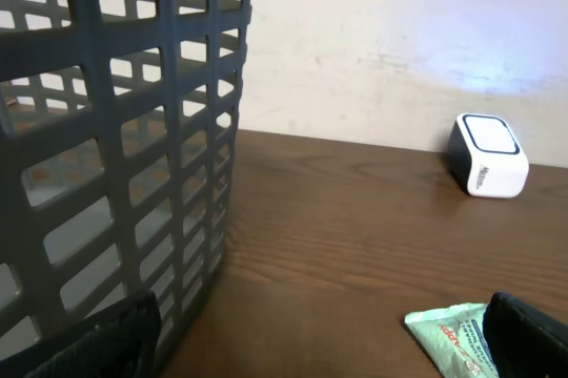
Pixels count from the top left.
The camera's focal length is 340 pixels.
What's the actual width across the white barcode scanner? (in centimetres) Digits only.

11.1

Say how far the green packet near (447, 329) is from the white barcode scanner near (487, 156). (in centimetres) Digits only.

28.4

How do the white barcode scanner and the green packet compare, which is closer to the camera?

green packet

